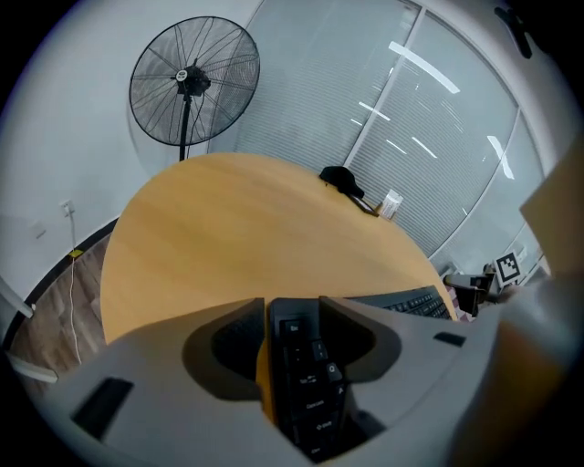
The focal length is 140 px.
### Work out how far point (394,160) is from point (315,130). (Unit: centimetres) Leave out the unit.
53.2

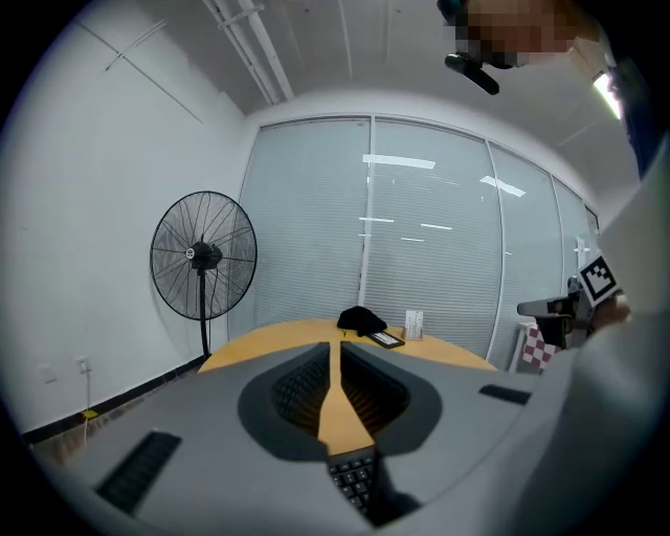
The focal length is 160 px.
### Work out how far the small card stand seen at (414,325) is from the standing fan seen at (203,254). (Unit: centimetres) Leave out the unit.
121.5

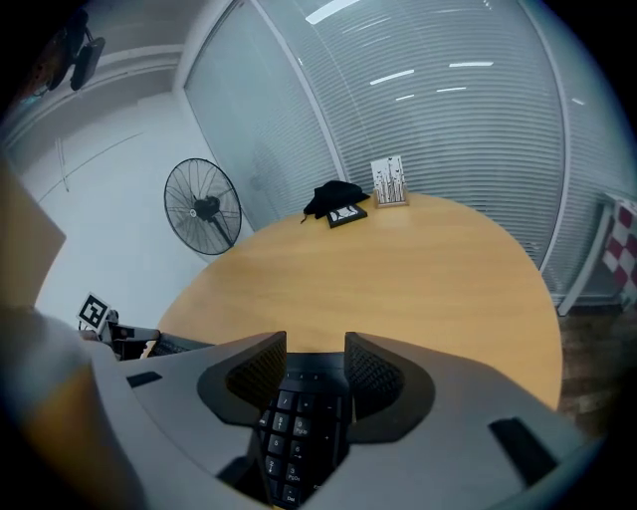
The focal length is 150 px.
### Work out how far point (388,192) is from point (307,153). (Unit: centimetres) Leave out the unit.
55.4

